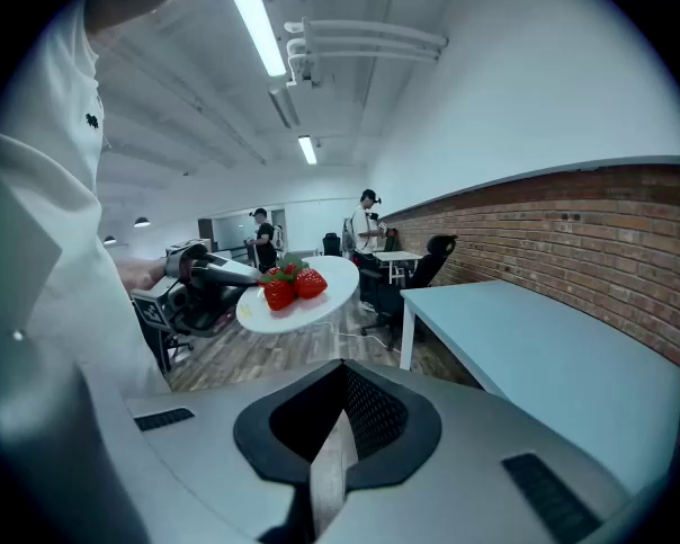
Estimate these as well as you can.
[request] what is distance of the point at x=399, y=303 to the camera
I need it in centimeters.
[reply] 145.2 centimeters from the camera.
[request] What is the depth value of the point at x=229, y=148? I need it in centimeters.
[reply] I'd estimate 300.7 centimeters.
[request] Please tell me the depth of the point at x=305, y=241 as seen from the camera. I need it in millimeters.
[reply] I'd say 4619 millimeters.
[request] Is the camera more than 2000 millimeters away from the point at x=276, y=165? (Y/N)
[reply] Y
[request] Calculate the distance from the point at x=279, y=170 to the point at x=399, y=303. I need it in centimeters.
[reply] About 452.8 centimeters, straight-line.
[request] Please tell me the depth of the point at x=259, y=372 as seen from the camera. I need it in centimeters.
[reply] Close to 128.7 centimeters.
